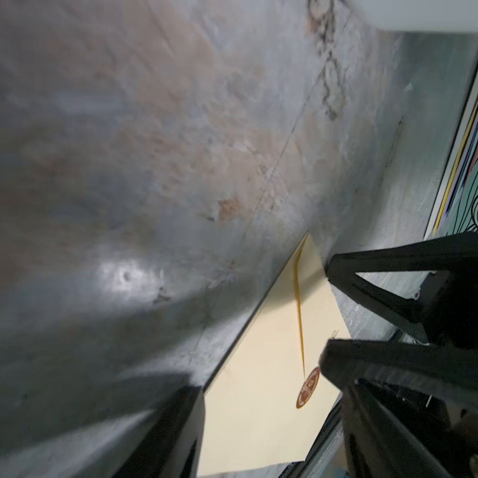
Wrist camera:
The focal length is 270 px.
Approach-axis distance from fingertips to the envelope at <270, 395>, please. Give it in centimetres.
Roughly 3.7 centimetres.
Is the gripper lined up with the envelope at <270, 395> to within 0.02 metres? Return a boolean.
False
